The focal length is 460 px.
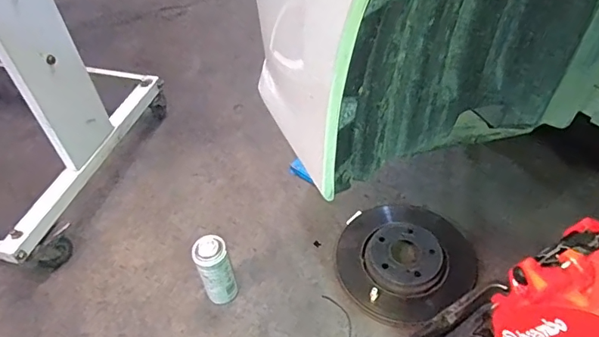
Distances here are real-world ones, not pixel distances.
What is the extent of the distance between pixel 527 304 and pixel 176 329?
2.343 ft

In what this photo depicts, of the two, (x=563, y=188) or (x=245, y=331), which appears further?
(x=563, y=188)

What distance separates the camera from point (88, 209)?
1169mm

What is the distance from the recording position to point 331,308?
954 mm

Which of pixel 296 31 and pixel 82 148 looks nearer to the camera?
pixel 296 31

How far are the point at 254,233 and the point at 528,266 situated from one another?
2.376 ft

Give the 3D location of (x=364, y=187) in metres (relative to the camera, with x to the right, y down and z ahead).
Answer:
(0.164, 0.048, 1.176)

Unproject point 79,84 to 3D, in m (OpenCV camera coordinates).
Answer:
(-0.483, -0.184, 1.028)

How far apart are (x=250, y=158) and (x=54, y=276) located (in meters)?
0.544

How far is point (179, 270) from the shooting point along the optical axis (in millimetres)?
1029

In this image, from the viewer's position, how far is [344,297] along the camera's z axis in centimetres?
96.5

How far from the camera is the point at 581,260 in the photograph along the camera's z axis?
1.253ft

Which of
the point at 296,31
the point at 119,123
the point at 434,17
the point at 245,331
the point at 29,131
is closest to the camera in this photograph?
the point at 434,17

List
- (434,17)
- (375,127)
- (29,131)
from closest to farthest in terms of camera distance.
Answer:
(434,17) → (375,127) → (29,131)

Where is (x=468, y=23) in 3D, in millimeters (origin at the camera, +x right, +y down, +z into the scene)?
(202, -174, 548)

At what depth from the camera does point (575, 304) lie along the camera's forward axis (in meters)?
0.367

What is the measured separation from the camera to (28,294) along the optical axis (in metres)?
1.025

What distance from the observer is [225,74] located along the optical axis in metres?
1.536

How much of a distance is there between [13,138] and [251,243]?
0.792 m

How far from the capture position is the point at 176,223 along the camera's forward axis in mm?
1126

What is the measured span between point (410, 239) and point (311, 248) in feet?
0.718

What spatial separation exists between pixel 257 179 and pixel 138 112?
0.370m

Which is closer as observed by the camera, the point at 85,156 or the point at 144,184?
the point at 85,156
